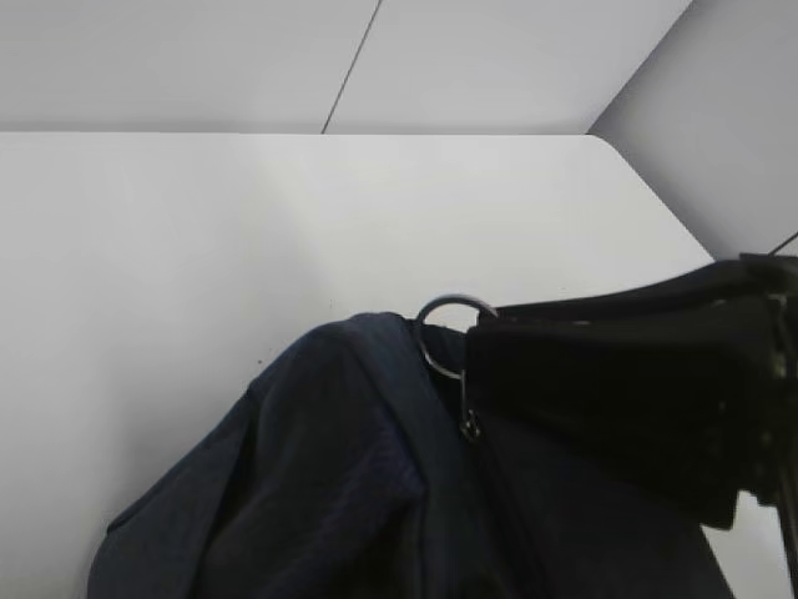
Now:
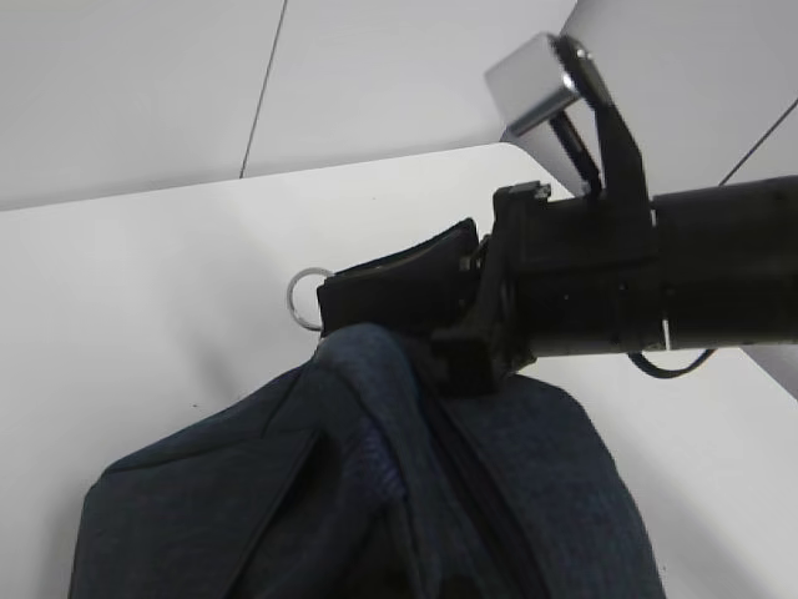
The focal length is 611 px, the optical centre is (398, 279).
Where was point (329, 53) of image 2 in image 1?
[440, 7]
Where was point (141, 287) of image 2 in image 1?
[209, 235]
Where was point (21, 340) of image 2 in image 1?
[81, 272]
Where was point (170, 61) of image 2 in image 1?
out of view
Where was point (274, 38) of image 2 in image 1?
out of view
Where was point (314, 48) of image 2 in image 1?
out of view
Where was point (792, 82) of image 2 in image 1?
out of view
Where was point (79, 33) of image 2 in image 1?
out of view
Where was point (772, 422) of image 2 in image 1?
out of view
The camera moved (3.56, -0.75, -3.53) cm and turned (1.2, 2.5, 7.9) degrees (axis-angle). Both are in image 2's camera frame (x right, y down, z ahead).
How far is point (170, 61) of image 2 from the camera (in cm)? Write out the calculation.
Match in image 1: out of view, so can't triangulate
Depth by eye ≈ 37.8 cm
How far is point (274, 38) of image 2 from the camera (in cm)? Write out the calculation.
Match in image 1: out of view, so can't triangulate
Depth by eye ≈ 41.3 cm
